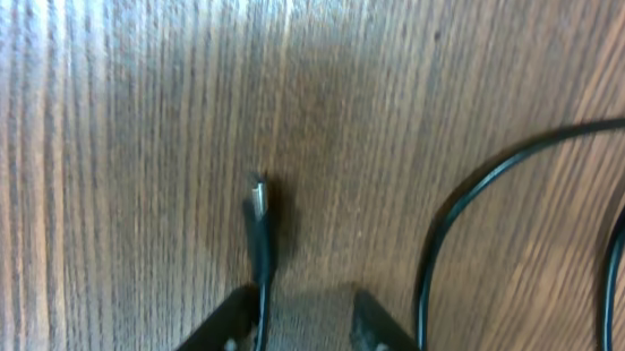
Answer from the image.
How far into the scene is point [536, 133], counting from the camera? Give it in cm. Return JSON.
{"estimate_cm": 9.6}

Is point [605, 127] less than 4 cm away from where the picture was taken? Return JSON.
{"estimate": false}

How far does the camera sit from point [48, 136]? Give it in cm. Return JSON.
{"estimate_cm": 8.2}

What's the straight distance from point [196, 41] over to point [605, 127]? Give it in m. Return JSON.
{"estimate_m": 0.104}

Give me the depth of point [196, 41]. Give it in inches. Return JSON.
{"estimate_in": 3.1}

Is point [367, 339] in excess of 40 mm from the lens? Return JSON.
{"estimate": true}

